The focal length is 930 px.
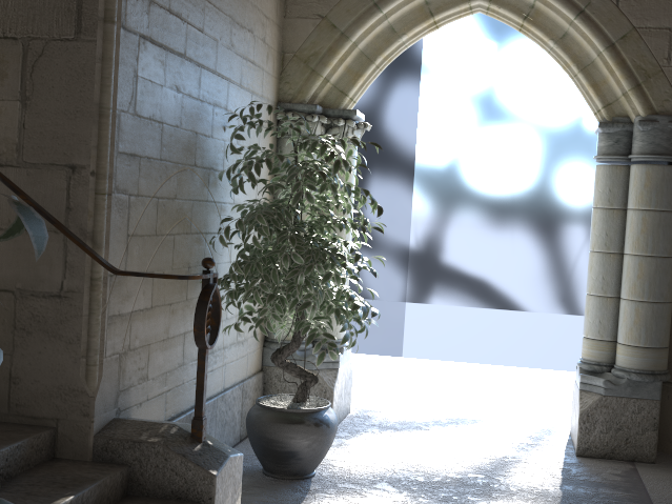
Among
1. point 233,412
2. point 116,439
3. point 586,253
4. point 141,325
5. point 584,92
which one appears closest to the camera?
point 116,439

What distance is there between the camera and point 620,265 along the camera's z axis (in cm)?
482

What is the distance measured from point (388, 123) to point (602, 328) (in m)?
2.56

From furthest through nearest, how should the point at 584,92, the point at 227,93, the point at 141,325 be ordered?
the point at 584,92
the point at 227,93
the point at 141,325

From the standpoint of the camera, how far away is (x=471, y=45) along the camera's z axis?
665cm

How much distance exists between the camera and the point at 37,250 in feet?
2.81

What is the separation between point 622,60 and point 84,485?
3.33 metres

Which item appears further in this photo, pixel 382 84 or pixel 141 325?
pixel 382 84

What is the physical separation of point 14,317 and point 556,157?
442 cm

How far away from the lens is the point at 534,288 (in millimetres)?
6597

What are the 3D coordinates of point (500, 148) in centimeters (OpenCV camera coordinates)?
(118, -74, 663)

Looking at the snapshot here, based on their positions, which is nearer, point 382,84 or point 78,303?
point 78,303

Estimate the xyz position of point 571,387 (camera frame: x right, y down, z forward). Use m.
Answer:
(1.76, 1.01, 6.84)

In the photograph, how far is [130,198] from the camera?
10.6ft

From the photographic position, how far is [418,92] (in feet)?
22.1

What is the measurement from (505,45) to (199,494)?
4.56 meters

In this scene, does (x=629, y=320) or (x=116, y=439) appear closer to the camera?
(x=116, y=439)

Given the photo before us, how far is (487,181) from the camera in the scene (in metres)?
6.65

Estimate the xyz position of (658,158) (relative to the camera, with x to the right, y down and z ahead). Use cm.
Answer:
(162, -47, 460)

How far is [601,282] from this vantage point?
4846 mm

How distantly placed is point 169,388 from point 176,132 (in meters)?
1.00

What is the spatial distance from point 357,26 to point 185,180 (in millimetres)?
1651

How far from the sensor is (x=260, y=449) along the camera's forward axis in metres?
4.02
